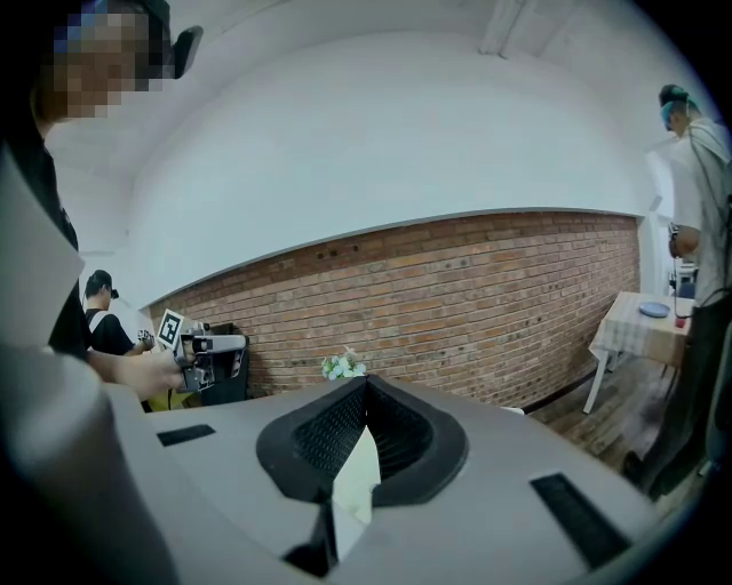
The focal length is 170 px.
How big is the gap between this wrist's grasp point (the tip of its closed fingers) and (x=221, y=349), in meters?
0.30

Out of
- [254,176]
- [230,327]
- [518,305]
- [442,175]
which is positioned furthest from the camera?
[230,327]

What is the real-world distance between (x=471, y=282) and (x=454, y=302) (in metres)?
0.14

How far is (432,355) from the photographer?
90.1 cm

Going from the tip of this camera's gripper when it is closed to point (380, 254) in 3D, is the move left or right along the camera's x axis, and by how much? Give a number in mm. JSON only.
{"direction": "right", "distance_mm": 71}

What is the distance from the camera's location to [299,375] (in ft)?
3.29

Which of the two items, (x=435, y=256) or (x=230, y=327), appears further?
(x=230, y=327)

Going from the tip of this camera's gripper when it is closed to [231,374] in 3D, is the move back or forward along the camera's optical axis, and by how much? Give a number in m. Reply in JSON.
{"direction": "forward", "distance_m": 0.181}

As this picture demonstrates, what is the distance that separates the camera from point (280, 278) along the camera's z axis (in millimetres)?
938

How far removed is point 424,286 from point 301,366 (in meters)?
0.87

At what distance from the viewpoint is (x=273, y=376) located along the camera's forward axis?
1.03m

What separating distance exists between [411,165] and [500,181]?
0.45 meters

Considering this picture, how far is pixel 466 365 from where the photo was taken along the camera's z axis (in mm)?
887

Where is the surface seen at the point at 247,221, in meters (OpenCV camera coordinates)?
(-0.632, -0.374, 0.769)

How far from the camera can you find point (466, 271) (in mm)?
832

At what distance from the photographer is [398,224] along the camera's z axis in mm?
740

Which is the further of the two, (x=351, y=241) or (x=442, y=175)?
(x=351, y=241)

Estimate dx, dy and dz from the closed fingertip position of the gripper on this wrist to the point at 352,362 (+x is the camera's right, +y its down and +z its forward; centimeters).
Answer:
(-5.3, 23.4, 56.2)

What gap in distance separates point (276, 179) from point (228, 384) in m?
1.21

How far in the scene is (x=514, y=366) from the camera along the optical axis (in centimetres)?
85.6

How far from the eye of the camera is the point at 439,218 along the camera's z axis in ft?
2.42

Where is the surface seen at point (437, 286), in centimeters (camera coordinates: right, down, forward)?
(36.0, -2.9, 85.6)

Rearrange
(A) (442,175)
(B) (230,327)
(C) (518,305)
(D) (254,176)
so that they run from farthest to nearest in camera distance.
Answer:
(B) (230,327) > (C) (518,305) > (D) (254,176) > (A) (442,175)

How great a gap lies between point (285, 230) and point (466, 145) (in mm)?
973

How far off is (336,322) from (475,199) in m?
0.93

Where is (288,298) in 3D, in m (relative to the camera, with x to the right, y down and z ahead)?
(-0.455, 0.040, 0.947)

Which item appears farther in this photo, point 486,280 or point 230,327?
point 230,327
